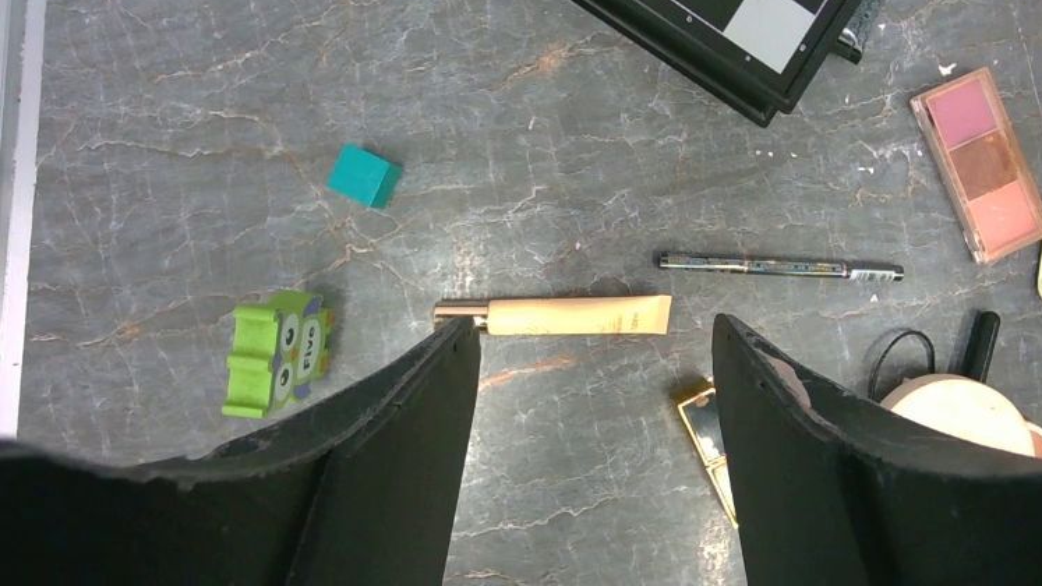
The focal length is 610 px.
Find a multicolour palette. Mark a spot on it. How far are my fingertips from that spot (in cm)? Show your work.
Where the fingertips would meet: pixel (593, 328), depth ≈ 14.9 cm
Multicolour palette: pixel (959, 110), depth ≈ 34.6 cm
Ahead = object depth - fingertip depth = 34.6 - 14.9 = 19.7 cm
Right of the fingertips ≈ 20.9 cm
Down from the fingertips ≈ -10.1 cm
Straight-line distance = sqrt(ahead^2 + right^2 + down^2) = sqrt(19.7^2 + 20.9^2 + (-10.1)^2) = 30.4 cm
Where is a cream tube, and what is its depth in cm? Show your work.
Pixel: (633, 314)
Opposite edges: (434, 315), (668, 315)
Size in pixels = 668 - 434 = 234 px
Physical size ≈ 12.7 cm
Depth = focal length * physical size / size in pixels = 610 * 12.7 / 234 = 33.1 cm
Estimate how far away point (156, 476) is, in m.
0.041
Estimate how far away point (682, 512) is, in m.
0.342
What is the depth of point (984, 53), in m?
0.353
